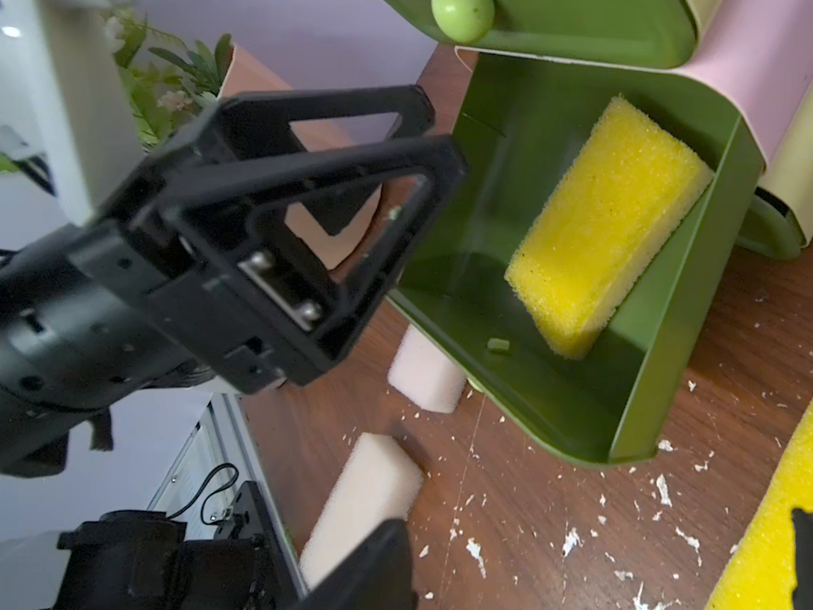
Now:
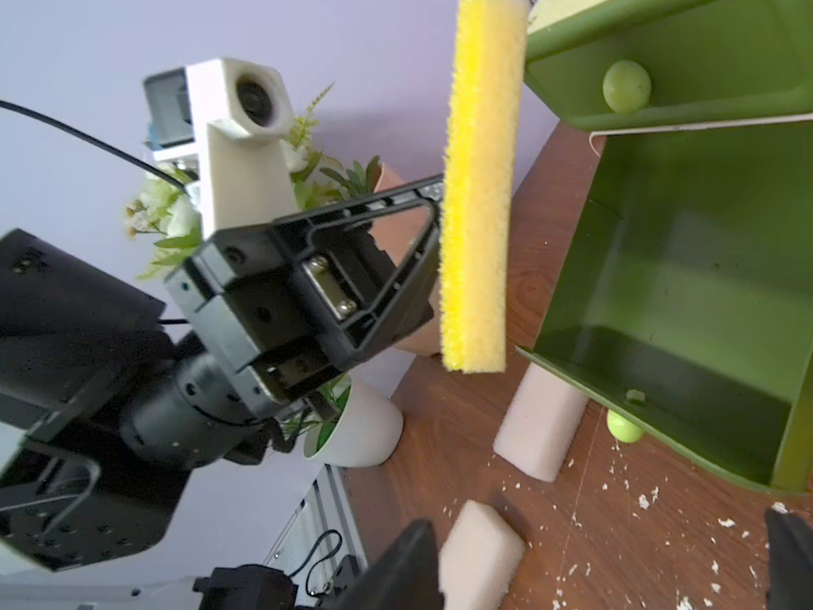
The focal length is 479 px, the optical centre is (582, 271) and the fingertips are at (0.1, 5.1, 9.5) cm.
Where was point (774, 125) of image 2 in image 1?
[638, 71]
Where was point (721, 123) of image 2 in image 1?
[583, 61]
